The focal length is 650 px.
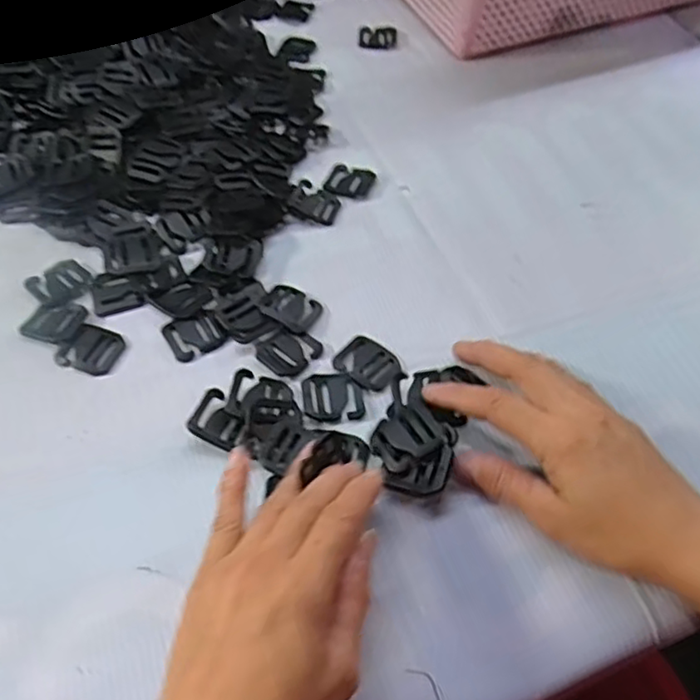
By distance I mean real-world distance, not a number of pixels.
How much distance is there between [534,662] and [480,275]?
236 millimetres

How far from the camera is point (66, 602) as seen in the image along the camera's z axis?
30.6 cm

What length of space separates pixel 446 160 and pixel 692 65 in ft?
0.888

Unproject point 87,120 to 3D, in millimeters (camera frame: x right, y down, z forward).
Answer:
(-192, -168, 477)

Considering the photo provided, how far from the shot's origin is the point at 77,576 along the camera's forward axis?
0.313m

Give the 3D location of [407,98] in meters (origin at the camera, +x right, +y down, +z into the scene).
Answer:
(0.048, -0.211, 0.545)

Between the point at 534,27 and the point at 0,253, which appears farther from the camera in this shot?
the point at 534,27

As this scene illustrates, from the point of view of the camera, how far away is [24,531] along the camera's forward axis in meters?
0.325

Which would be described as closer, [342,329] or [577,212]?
[342,329]

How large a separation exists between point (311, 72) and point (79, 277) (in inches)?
10.77

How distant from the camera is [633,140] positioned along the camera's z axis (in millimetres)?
525

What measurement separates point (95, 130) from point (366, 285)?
23.2 cm

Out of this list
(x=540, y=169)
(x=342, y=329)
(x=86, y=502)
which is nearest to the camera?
(x=86, y=502)

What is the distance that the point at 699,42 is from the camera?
0.605 metres

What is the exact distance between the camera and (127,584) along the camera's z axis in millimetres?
311

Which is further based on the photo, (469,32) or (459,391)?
(469,32)

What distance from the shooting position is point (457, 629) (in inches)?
11.79

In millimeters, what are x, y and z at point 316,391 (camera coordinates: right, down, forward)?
(-19, 24, 373)

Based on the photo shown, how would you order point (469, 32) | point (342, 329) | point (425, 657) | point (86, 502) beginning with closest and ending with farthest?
point (425, 657) < point (86, 502) < point (342, 329) < point (469, 32)

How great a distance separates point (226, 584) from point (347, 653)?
0.182 ft

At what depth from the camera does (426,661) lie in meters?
0.291

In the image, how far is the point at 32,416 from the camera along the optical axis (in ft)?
1.185

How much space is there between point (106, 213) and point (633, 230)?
0.371m
